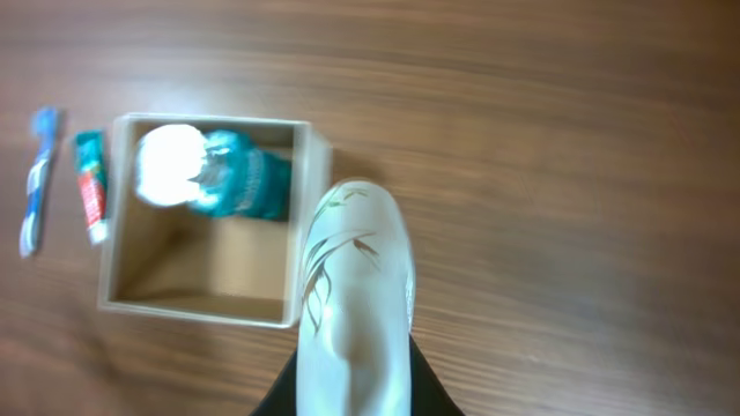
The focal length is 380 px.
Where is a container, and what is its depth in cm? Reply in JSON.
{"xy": [197, 267], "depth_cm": 44.5}
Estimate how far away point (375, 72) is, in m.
0.439
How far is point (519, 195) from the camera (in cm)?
41.2
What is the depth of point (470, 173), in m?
0.420
